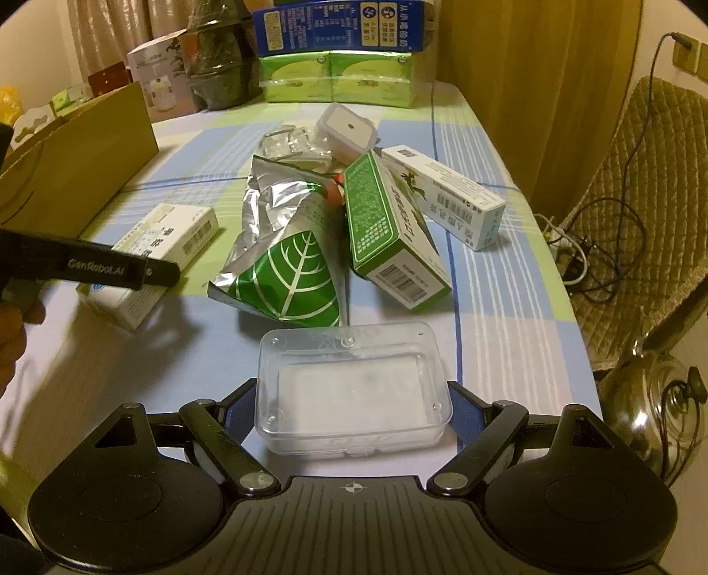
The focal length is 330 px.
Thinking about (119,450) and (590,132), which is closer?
(119,450)

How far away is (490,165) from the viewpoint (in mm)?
335

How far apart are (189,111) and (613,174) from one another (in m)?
0.925

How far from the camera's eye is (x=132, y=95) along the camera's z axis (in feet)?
1.041

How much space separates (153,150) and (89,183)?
5.72 inches

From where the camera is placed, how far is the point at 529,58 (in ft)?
1.623

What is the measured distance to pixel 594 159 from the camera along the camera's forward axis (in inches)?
25.57

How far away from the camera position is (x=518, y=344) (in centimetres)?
18.6

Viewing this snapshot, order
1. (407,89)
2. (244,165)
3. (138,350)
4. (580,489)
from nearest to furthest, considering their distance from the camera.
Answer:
(580,489) < (138,350) < (244,165) < (407,89)

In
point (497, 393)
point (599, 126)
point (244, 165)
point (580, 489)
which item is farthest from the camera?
point (599, 126)

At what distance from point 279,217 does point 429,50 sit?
1.560 ft

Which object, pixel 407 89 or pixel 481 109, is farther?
pixel 481 109

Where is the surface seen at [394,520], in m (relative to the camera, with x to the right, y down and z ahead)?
(0.007, 0.036, 0.047)

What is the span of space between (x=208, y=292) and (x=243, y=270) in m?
0.024

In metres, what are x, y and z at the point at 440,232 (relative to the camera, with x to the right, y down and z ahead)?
(0.071, -0.060, 0.259)

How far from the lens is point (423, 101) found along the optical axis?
48.4 cm

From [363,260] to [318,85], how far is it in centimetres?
45.3

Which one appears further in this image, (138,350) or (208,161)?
(208,161)

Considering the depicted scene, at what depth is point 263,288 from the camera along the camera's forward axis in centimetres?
17.4

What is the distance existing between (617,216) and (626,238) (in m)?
0.059

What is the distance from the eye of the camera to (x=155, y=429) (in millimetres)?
77

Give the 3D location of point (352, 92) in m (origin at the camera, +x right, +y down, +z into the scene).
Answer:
(-0.002, -0.347, 0.458)

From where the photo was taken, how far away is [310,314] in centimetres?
18.3
